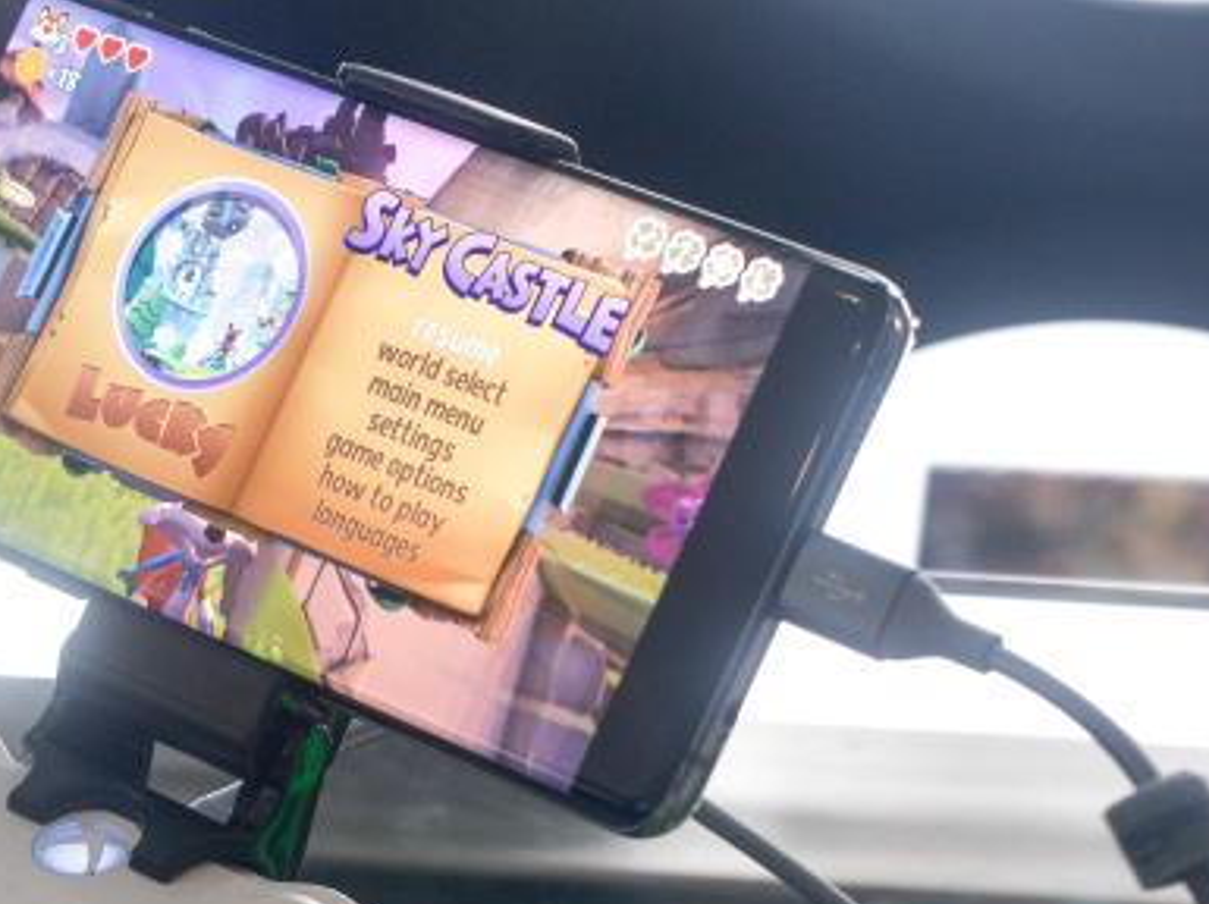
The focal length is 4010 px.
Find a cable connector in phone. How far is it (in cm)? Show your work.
Position in the image: (877, 607)
Endpoints: (789, 572), (997, 654)
Size in the image = sqrt((997 - 789)**2 + (654 - 572)**2) = 224 px
Physical size ~ 3.2 cm
Distance from the camera = focal length * physical size / size in the image = 4010 * 3.2 / 224 = 57.3 cm
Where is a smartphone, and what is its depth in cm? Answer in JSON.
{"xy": [328, 375], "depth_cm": 58.8}
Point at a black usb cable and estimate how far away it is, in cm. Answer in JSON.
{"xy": [1141, 827], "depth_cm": 57.8}
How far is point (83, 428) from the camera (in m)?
0.599
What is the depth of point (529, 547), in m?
0.576
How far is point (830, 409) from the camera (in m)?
0.556
